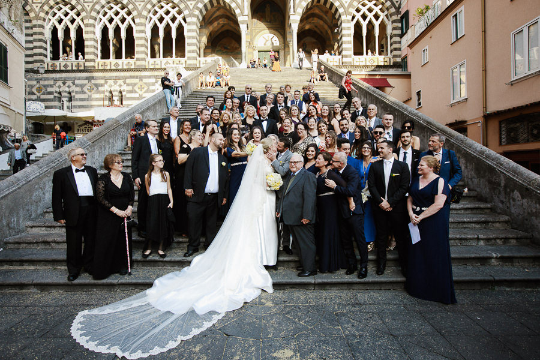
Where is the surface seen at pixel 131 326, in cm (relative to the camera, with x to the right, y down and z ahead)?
(-154, 163, 338)

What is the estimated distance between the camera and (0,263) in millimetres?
5090

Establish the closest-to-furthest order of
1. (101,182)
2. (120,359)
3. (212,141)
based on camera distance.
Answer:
1. (120,359)
2. (101,182)
3. (212,141)

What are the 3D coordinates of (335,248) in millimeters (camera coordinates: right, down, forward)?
(1039, 1086, 4816)

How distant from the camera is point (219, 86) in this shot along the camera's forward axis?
16188mm

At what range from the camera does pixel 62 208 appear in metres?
4.57

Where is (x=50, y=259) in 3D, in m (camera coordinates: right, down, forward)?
(-3.66, 1.32, 5.07)

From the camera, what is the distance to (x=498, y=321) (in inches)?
140

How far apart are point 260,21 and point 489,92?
2549 centimetres

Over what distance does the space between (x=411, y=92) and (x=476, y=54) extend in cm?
851

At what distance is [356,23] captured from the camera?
28828 millimetres

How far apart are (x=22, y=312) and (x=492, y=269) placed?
6751mm

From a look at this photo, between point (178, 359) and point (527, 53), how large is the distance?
13.2 metres

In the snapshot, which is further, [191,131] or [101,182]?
[191,131]

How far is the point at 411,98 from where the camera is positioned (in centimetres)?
1942

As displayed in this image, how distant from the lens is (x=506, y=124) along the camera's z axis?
11.0 m

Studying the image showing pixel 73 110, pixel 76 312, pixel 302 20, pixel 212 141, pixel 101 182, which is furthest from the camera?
pixel 302 20

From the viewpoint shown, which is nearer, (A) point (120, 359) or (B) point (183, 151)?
(A) point (120, 359)

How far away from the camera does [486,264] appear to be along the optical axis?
4977 millimetres

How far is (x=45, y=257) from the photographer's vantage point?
511 centimetres

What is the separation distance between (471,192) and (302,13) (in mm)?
25031

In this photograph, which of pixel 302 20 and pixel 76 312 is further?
pixel 302 20

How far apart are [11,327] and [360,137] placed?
577 cm
